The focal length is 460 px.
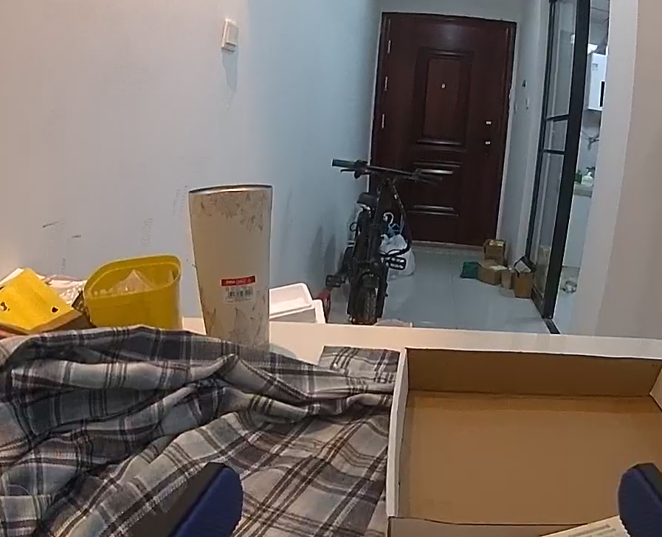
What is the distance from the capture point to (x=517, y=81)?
3.45m

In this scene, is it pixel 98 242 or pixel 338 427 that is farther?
pixel 98 242

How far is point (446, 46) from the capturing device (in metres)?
3.69

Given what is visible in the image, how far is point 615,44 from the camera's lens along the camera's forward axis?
131.0 centimetres

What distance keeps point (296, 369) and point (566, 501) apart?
0.777 ft

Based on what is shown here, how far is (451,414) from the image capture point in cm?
33.3

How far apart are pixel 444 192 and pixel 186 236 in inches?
127.75

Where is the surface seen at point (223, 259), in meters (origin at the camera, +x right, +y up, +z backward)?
(-0.100, 0.010, -0.414)

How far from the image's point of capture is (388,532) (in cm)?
19.8

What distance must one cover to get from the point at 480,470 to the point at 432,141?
13.050 feet

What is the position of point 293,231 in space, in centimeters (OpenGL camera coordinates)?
(-17.9, 17.2, -213.0)

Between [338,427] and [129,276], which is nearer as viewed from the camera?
[338,427]

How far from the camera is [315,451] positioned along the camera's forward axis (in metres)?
0.30

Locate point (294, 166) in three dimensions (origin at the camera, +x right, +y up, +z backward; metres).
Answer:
(-0.177, 0.460, -2.020)

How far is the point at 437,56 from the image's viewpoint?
373.5cm

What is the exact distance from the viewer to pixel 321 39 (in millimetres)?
2143

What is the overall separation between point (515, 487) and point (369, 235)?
7.547 feet

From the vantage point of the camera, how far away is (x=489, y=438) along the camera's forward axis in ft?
0.99

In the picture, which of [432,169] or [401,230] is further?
[432,169]

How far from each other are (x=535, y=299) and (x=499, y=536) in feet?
9.24

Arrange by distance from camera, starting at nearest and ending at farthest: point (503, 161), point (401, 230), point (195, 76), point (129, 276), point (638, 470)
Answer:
point (638, 470)
point (129, 276)
point (195, 76)
point (401, 230)
point (503, 161)

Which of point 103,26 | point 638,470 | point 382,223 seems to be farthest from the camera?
point 382,223

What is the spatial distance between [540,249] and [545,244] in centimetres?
7.8
